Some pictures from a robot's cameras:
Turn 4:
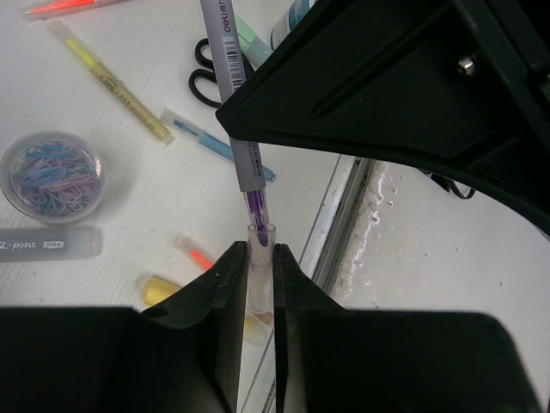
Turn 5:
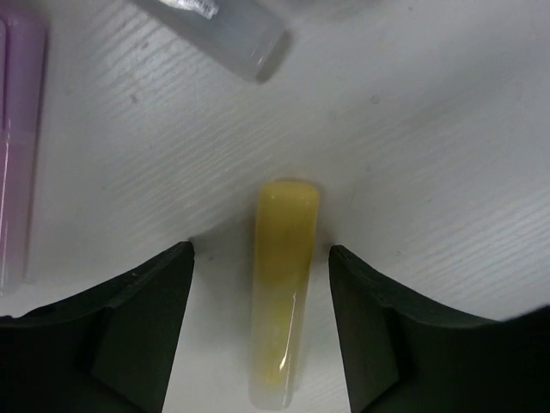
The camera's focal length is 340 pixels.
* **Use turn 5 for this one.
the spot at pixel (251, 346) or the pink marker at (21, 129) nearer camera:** pink marker at (21, 129)
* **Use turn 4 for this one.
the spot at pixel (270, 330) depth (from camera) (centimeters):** 32.7
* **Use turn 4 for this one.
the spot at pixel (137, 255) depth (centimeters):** 27.7
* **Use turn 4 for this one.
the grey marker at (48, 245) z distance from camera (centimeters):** 23.9
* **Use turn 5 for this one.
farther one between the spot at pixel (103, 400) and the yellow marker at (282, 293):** yellow marker at (282, 293)
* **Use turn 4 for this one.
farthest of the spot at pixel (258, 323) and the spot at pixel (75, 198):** spot at pixel (258, 323)
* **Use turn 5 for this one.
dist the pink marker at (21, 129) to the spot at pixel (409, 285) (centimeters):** 17.1
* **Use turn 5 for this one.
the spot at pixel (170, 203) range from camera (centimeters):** 14.1
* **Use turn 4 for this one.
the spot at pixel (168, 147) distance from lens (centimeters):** 29.2
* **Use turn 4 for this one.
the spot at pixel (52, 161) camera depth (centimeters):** 22.1
